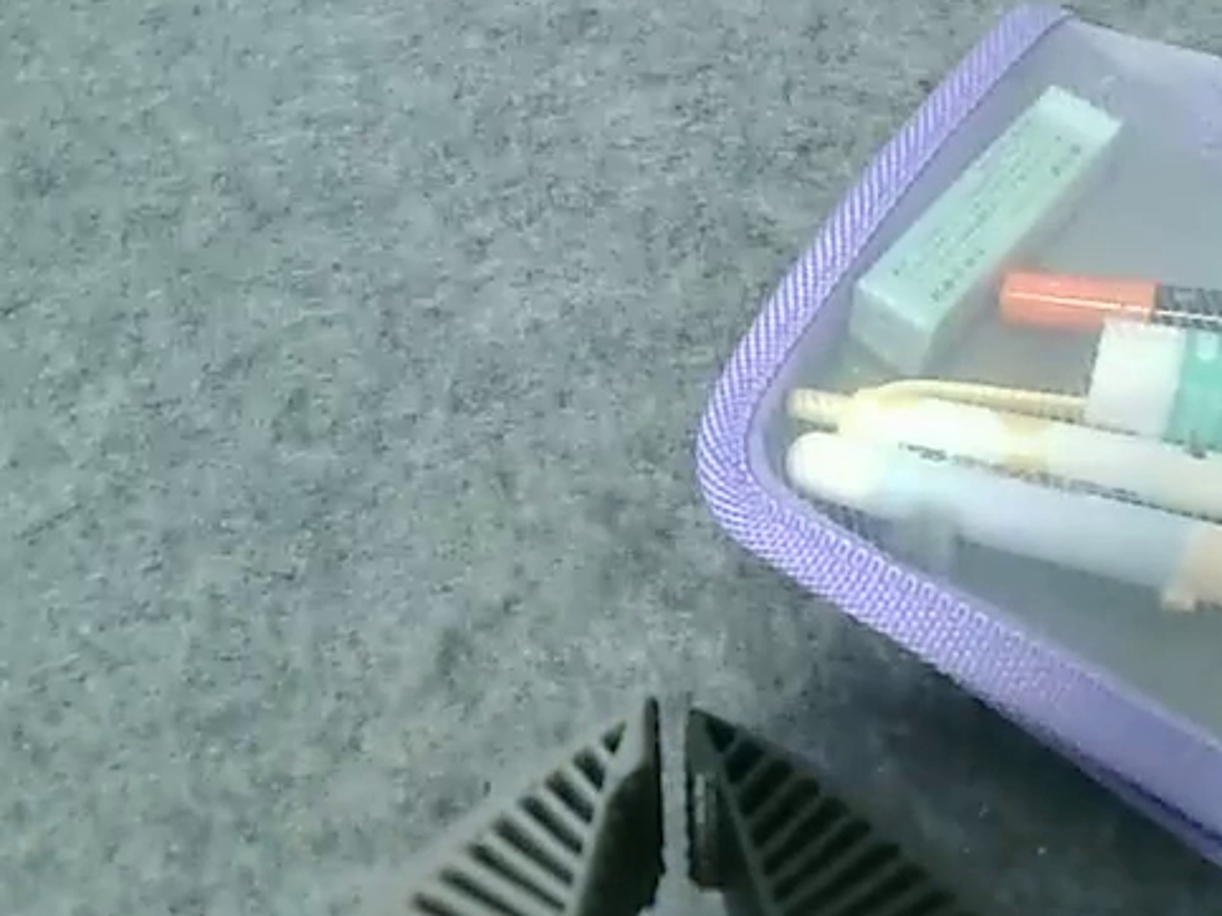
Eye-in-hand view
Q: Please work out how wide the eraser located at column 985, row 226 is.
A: 18 mm
